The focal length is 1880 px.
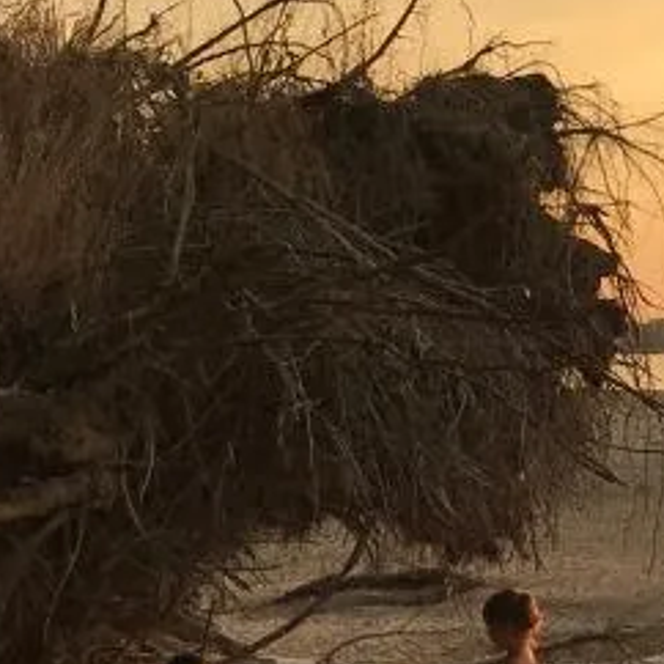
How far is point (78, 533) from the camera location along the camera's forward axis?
6770mm

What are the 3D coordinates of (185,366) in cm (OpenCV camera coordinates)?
(-52, 12, 677)

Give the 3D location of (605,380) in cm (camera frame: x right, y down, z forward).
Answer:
(111, 19, 761)

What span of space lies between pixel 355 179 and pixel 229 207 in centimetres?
77

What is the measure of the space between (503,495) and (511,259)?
3.16 ft

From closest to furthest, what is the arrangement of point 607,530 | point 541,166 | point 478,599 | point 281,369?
point 281,369 → point 541,166 → point 478,599 → point 607,530

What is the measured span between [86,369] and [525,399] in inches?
69.8

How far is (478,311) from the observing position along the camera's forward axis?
7023 millimetres

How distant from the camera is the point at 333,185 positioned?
7467 millimetres

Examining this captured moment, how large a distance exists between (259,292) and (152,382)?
1.67 feet

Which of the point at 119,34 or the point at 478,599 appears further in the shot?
the point at 478,599

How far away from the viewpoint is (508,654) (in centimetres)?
720

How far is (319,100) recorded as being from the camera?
766 cm

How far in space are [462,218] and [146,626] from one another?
2.07 m

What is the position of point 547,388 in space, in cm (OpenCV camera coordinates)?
(87, 23, 758)

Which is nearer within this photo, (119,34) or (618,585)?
(119,34)

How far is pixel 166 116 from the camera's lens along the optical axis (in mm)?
7225

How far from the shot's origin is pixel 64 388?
6740mm

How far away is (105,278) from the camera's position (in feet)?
22.3

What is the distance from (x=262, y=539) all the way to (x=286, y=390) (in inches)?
49.8

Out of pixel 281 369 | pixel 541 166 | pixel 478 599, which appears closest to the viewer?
pixel 281 369

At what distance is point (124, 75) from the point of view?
285 inches

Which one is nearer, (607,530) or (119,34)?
(119,34)
